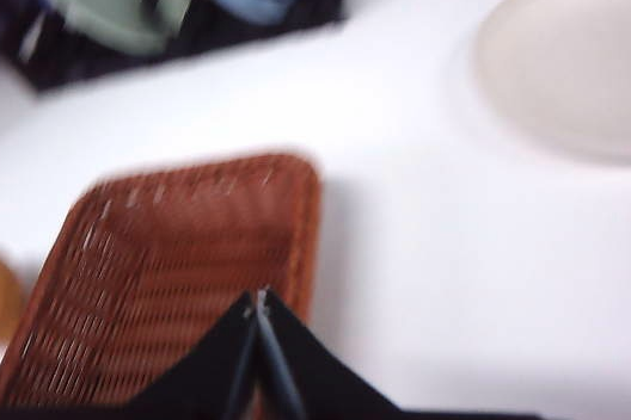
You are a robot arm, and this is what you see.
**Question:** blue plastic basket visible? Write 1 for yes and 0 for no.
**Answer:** 0

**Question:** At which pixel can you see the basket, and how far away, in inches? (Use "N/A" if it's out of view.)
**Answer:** column 177, row 275, 15.4 inches

